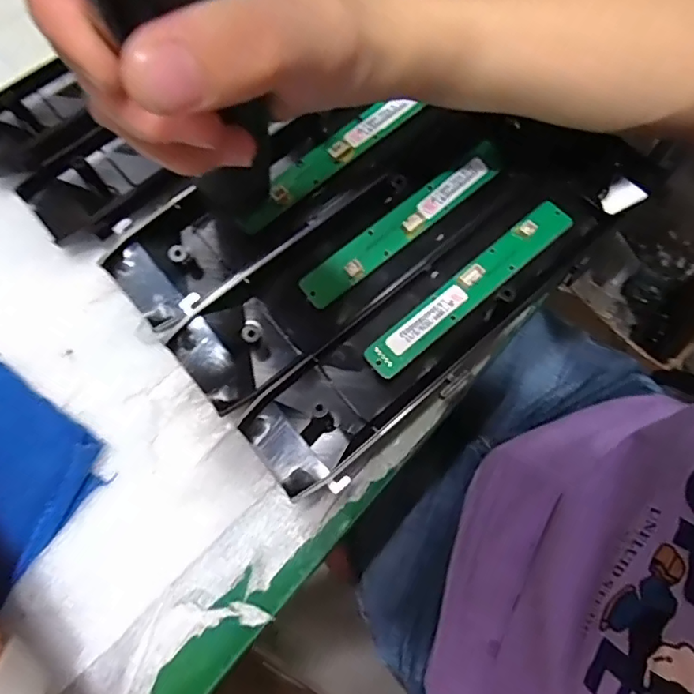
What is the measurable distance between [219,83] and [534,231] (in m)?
0.220

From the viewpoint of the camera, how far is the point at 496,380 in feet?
1.549

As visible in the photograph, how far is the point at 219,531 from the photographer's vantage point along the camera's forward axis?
26.7 centimetres

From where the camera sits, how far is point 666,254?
3.064 ft

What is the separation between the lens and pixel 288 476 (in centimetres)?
26.4

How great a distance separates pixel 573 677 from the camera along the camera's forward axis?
0.840ft

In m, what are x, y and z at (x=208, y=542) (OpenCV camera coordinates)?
(-0.064, 0.089, 0.267)

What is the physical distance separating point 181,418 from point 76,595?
87mm

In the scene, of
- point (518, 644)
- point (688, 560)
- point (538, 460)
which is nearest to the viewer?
point (688, 560)

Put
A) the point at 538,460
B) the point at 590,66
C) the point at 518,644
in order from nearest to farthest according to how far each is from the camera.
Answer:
the point at 590,66 → the point at 518,644 → the point at 538,460

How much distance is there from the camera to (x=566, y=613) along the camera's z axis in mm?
288

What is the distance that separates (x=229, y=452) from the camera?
0.276m

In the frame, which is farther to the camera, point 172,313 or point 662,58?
point 172,313

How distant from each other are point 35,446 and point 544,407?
0.371m

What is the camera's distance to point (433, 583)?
43.2cm

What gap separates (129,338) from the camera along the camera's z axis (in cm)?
28.5

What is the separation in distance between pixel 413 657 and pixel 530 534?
14.9cm

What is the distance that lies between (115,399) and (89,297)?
5.7 centimetres

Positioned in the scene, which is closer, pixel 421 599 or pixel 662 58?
pixel 662 58

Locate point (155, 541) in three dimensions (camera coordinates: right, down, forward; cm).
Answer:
(-8.8, 8.8, 26.6)

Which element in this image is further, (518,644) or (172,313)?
(518,644)

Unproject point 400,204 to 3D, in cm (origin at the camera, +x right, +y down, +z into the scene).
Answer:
(3.0, -8.0, 29.5)

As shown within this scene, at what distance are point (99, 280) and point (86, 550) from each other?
130 millimetres
